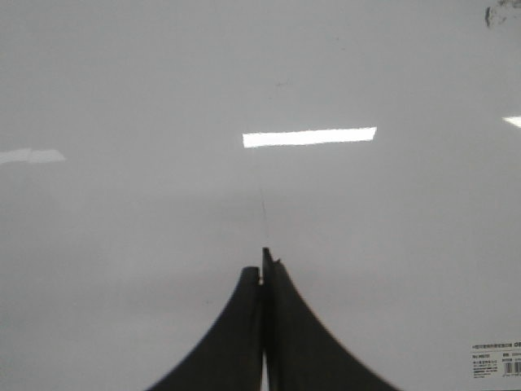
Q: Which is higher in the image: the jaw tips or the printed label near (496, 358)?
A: the jaw tips
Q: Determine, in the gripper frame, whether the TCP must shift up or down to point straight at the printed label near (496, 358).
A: down
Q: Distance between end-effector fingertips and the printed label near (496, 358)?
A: 25.7 centimeters
